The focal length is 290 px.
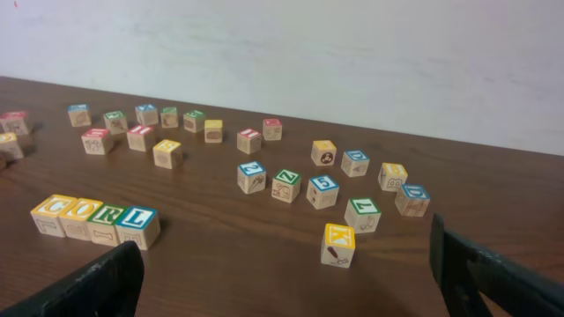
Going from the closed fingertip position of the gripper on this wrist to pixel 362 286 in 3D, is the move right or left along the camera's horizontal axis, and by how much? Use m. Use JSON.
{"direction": "right", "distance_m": 0.082}

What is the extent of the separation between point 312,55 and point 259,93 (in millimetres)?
137

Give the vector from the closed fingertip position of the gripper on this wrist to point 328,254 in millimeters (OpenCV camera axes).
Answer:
(50, 65, 198)

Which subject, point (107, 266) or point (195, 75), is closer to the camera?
point (107, 266)

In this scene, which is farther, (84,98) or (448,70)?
(84,98)

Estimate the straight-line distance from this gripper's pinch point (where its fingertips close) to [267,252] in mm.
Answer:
223

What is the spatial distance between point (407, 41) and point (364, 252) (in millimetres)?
401

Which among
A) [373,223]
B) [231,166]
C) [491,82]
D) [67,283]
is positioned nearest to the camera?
[67,283]

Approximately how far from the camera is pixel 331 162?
46.8 centimetres

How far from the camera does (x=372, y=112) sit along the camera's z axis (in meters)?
0.595

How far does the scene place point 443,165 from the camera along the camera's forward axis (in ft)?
1.641

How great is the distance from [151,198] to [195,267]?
128 mm

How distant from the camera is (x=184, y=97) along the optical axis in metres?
0.647

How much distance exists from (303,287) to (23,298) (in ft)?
0.803

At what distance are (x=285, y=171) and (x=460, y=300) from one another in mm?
310

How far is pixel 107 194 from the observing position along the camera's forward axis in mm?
365

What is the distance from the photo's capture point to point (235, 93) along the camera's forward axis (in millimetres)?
624

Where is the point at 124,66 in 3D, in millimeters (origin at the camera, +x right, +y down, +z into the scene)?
(-345, -203, 634)

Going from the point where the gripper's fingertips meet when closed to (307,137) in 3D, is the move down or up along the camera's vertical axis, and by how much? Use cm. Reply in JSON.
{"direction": "up", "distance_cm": 7.2}

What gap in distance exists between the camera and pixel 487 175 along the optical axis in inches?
19.03

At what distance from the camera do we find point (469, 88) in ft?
1.776

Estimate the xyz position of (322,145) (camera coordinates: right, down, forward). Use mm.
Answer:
(70, -18, 461)

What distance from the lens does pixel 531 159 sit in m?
0.550

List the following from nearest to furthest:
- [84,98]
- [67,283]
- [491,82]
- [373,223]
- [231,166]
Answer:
[67,283] < [373,223] < [231,166] < [491,82] < [84,98]

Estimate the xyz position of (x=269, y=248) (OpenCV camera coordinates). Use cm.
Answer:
(-1.1, 10.0, 31.2)

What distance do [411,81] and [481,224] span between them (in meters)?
0.295

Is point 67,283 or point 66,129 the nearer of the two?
point 67,283
